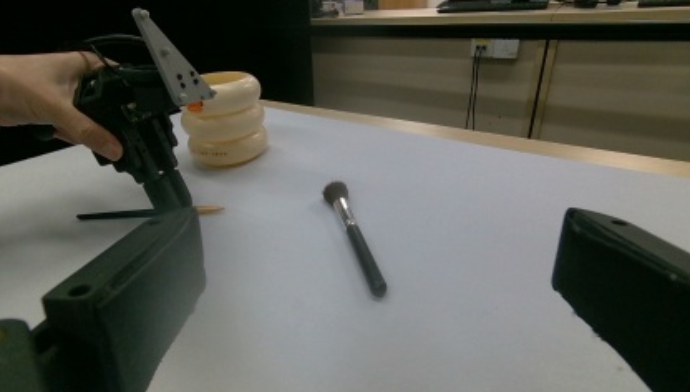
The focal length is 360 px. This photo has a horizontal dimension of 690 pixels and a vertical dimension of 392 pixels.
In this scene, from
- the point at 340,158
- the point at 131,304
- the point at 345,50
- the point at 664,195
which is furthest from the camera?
the point at 345,50

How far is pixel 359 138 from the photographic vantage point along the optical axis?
1.652 feet

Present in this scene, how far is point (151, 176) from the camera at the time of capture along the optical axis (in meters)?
0.323

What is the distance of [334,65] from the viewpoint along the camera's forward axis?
180.4 centimetres

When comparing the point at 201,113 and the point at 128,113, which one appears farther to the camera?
the point at 201,113

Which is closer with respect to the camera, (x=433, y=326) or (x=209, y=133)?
(x=433, y=326)

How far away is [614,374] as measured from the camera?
187mm

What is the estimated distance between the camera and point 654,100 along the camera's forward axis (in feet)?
3.981

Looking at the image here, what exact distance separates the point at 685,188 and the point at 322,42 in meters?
1.685

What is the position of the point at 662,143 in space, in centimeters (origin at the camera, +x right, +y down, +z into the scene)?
(111.2, -18.3, 125.3)

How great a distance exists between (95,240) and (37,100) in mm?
125

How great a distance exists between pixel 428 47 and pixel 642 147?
876 mm

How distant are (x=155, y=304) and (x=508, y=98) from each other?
1.588m

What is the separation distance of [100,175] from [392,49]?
1.407 m

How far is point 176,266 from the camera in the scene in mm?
75

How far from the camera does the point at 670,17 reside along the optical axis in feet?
3.469

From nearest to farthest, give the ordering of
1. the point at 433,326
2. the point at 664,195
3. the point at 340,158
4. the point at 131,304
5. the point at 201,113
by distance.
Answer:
the point at 131,304
the point at 433,326
the point at 664,195
the point at 201,113
the point at 340,158

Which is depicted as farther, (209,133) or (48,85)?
(209,133)

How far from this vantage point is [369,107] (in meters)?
1.792

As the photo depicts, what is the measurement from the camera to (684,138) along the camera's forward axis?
1.217 metres

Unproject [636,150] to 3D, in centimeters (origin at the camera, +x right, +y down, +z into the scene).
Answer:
(105.9, -16.6, 130.0)

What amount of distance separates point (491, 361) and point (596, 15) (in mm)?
1358

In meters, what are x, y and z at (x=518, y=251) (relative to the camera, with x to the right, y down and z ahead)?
(0.134, 0.043, 0.277)
